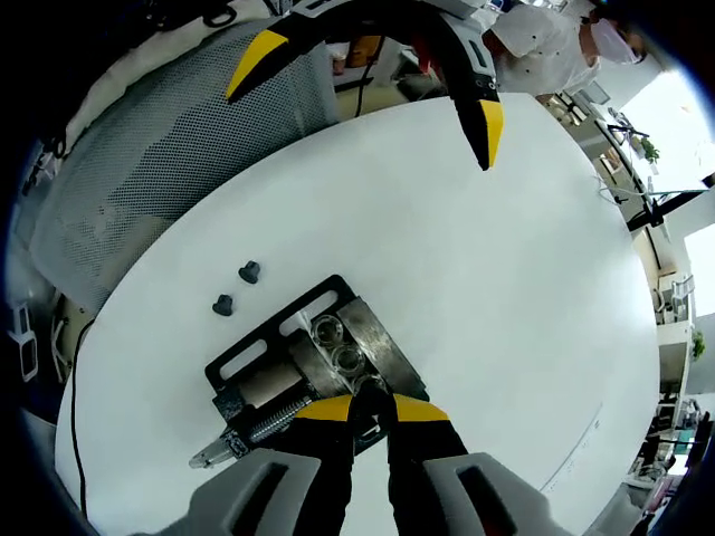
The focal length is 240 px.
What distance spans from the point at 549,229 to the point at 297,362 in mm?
337

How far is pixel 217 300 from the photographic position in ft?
0.602

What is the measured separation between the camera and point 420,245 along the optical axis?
217mm

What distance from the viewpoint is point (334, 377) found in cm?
14.2

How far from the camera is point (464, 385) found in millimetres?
195

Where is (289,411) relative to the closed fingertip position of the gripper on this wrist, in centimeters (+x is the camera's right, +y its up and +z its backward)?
(-5.7, -2.6, -1.5)

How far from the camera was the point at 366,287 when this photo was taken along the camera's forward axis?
0.202 m

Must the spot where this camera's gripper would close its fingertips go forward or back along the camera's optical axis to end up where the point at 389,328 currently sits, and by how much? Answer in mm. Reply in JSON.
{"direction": "forward", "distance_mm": 72}

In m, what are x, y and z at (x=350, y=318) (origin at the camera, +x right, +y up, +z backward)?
(-0.011, -0.022, -0.151)

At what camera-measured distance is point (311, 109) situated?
0.715 ft

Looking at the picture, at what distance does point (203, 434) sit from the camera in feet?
0.505

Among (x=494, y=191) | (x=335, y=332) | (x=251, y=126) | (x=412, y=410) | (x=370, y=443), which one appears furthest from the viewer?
(x=494, y=191)

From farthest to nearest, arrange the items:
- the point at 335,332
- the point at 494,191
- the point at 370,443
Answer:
the point at 494,191, the point at 370,443, the point at 335,332

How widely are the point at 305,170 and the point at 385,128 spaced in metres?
0.115

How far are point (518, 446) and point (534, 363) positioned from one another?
0.339 ft

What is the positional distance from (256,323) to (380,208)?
0.507 ft

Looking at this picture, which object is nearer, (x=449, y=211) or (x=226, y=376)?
(x=226, y=376)

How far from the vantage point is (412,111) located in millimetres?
260

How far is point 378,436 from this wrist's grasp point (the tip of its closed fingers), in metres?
0.081

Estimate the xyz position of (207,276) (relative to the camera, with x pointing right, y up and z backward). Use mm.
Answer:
(-150, 7, -186)

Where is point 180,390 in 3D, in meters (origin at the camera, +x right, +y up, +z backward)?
(-0.182, -0.104, -0.160)

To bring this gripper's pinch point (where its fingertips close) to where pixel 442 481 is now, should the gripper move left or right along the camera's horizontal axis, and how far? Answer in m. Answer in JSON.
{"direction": "right", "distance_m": 0.016}

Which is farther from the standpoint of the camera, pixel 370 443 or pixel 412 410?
pixel 370 443

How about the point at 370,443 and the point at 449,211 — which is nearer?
the point at 370,443

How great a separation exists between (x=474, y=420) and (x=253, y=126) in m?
0.393

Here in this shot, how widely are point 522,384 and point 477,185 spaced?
233 millimetres

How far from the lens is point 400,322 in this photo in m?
0.200
